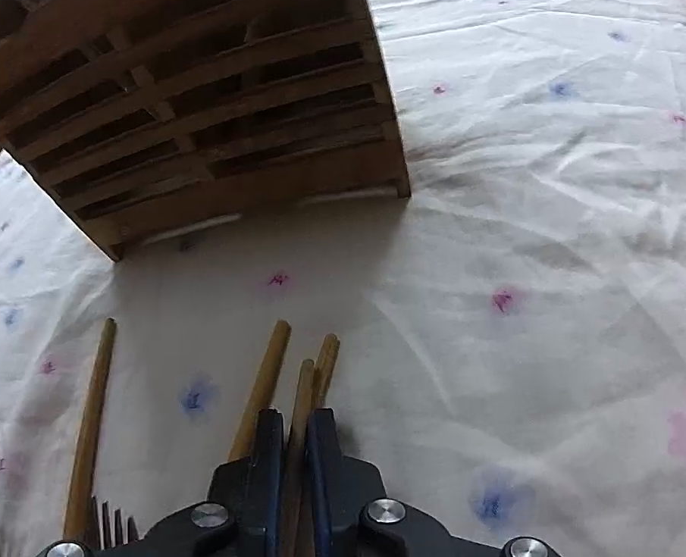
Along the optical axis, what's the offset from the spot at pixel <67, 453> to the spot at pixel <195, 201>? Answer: 3.3 cm behind.
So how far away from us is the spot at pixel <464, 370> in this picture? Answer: Around 11.8 cm.
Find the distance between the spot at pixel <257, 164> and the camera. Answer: Roughly 15.1 cm from the viewpoint.
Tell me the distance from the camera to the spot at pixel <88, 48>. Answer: The camera is 10.9 cm from the spot at pixel <88, 48>.
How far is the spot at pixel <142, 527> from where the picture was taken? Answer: 11.0 cm from the camera.
